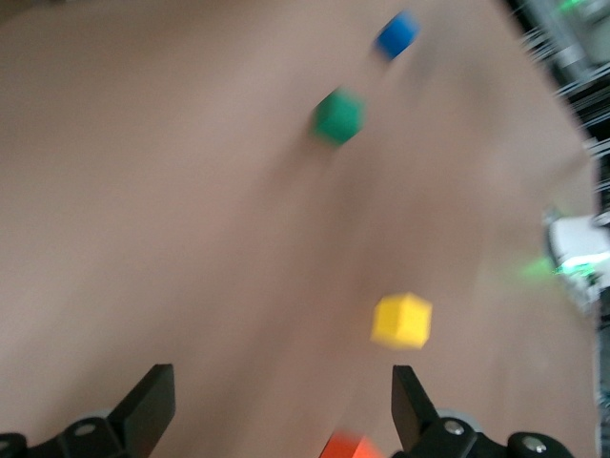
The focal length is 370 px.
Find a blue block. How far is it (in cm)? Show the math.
Pixel: (396, 33)
Edge pixels: (386, 25), (407, 46)
Apparent span = √((407 − 386)² + (46 − 25)²) = 30 px
Physical span ≈ 5.3 cm
Distance from the camera = focal length × physical span / apparent span = 370 × 5.3 / 30 = 65.4 cm
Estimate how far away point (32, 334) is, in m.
0.285
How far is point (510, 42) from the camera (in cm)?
113.4
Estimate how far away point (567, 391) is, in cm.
75.6
